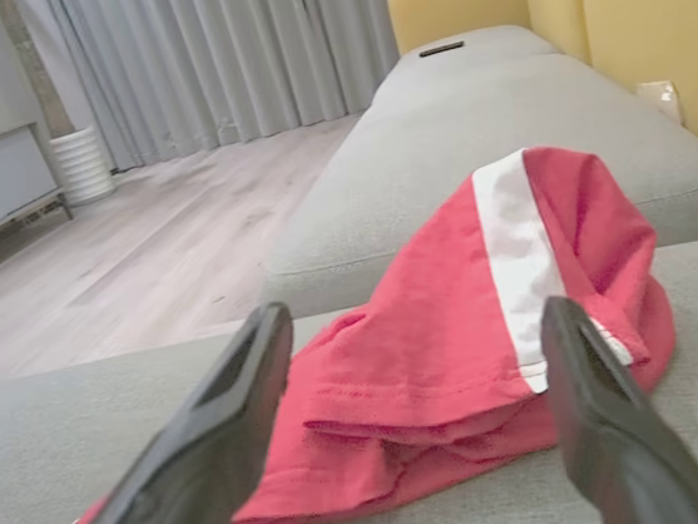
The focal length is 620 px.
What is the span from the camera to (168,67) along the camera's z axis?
12.909 ft

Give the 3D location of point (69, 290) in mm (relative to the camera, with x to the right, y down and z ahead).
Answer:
(-893, 92, 2070)

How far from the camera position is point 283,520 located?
23.9 cm

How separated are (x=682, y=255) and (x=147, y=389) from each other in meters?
0.371

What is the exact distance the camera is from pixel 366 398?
24.9 centimetres

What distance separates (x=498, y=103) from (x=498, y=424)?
0.857 metres

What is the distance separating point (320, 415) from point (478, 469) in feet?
0.228

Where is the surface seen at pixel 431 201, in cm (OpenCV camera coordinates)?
(9.4, -6.9, 69.8)

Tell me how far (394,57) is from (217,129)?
122.1cm

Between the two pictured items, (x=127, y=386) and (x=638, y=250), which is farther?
(x=127, y=386)

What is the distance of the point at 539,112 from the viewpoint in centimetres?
90.4

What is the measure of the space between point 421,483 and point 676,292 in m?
0.199

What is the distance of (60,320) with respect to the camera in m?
1.839

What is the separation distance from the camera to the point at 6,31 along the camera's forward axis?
3455 millimetres

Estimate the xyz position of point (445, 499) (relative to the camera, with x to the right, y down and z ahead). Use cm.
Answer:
(3.9, 9.7, 24.7)

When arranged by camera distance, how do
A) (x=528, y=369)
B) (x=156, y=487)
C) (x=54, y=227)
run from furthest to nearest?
(x=54, y=227)
(x=528, y=369)
(x=156, y=487)

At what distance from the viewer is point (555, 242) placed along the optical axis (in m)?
0.293

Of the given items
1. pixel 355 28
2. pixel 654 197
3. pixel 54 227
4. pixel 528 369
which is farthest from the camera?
pixel 355 28

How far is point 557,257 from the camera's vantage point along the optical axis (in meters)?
0.289

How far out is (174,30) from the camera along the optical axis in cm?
383.9

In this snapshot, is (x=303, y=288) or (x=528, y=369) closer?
(x=528, y=369)

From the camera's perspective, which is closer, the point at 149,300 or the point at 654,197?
the point at 654,197

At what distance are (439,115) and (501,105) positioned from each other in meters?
0.106
